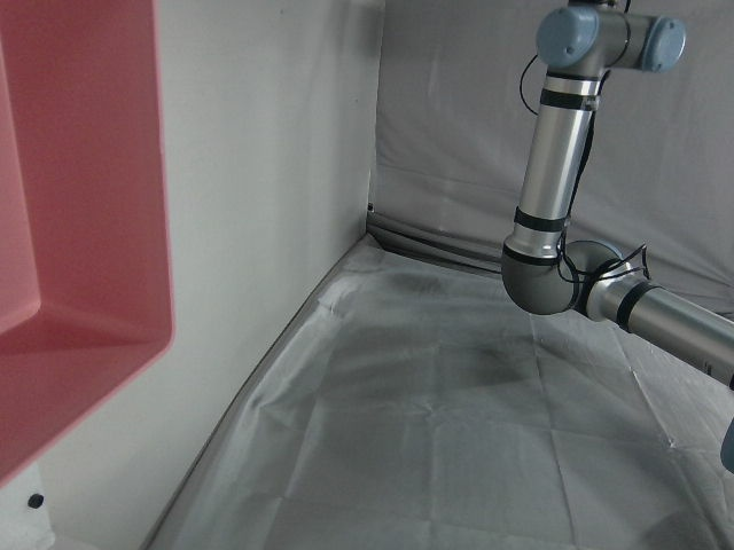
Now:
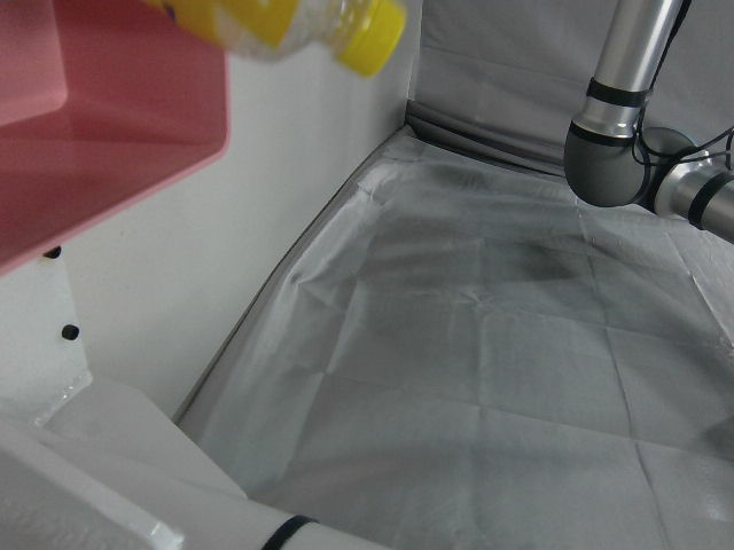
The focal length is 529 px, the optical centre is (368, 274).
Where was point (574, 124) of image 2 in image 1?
[506, 246]
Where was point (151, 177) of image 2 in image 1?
[106, 384]
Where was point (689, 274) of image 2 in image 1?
[630, 369]
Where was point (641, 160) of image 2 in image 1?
[567, 277]
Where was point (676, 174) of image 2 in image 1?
[602, 284]
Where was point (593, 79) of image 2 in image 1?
[518, 208]
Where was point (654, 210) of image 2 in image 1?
[587, 315]
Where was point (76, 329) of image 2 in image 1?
[41, 497]
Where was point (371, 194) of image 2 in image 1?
[331, 308]
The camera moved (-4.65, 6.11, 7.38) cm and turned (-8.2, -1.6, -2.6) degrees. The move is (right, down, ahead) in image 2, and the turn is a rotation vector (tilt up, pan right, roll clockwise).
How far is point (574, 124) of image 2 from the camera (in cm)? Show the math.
Match in image 1: (506, 246)
Lens distortion: small
With the camera's turn undone = (506, 246) rotated by (8.2, 1.6, 2.6) degrees = (527, 175)
Disparity in y = 175 - 124 = 51 px
Pixels from centre = 175 - 274 = -99 px
Depth = (focal length · move down - pixels from centre · move ahead) / disparity = (529 · 6.11 - (-99) · 7.38) / 51 = (3232.19 - (-730.62)) / 51 = 3962.81 / 51 = 77.7 cm
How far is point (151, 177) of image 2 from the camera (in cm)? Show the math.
Match in image 1: (106, 384)
Lens distortion: small
With the camera's turn undone = (106, 384) rotated by (8.2, 1.6, 2.6) degrees = (126, 295)
Disparity in y = 295 - 177 = 118 px
Pixels from centre = 295 - 274 = 21 px
Depth = (focal length · move down - pixels from centre · move ahead) / disparity = (529 · 6.11 - 21 · 7.38) / 118 = (3232.19 - 154.98) / 118 = 3077.21 / 118 = 26.1 cm
